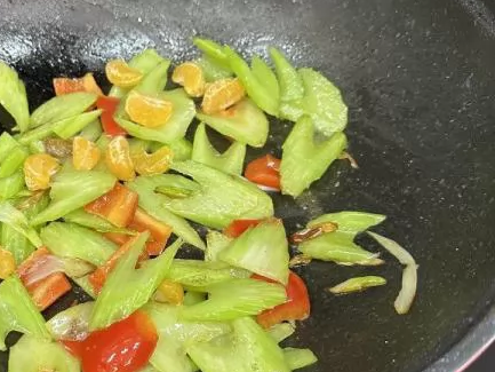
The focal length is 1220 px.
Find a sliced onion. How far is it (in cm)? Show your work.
Location: (406, 271)
Edge pixels: (388, 237), (408, 310)
Size in the image = √((408 − 388)² + (310 − 237)²) = 76 px
Actual size ≈ 3.2 cm
Depth = focal length × actual size / size in the image = 1220 × 3.2 / 76 = 51.4 cm
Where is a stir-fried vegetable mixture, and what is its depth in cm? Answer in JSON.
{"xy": [152, 223], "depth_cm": 55.3}
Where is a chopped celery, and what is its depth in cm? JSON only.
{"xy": [245, 362], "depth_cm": 49.5}
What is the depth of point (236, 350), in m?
0.499
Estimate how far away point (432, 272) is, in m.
0.512
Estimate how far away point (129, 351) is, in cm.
49.7
